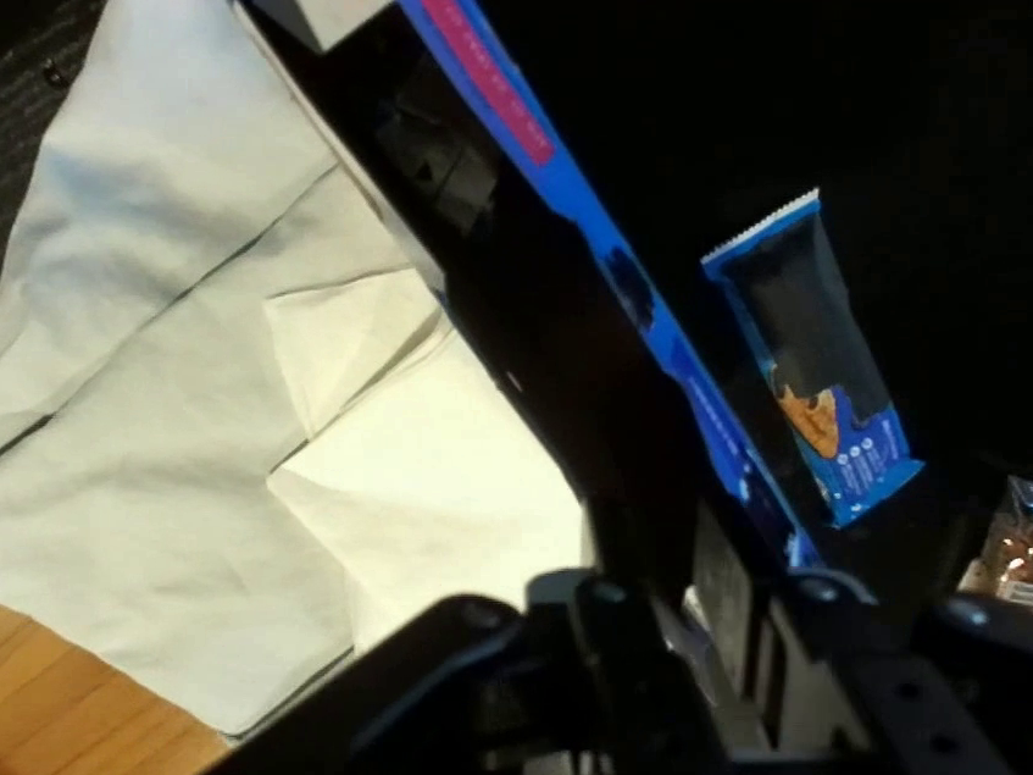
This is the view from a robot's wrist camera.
From the viewpoint of this photo, the pale cloth is 327 mm away.
Seen from the camera, the blue packet lies at a depth of 365 mm.
The true width of the blue packet is 44 mm.
